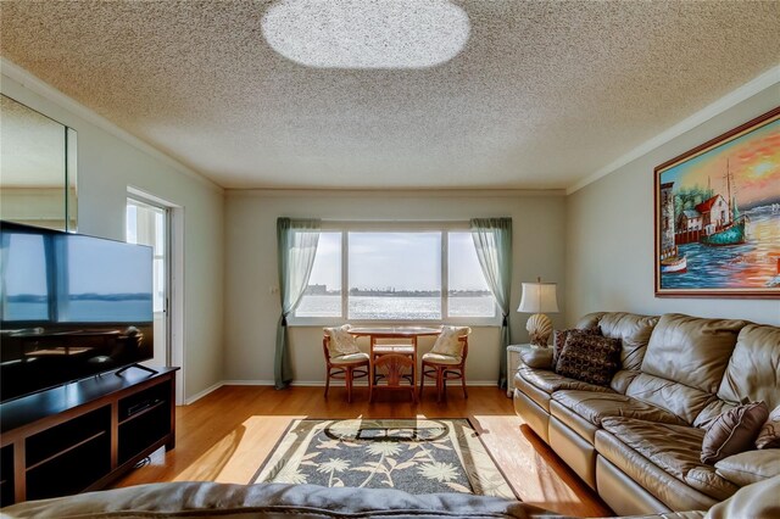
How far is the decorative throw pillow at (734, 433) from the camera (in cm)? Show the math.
Endpoints: (702, 442), (768, 416)
True size ≈ 31.8 cm
Size in pixels = √((768 - 702)² + (442 - 416)²) = 71 px
Focal length ≈ 390 px
Depth = focal length · true size / size in pixels = 390 · 31.8 / 71 = 174.7 cm
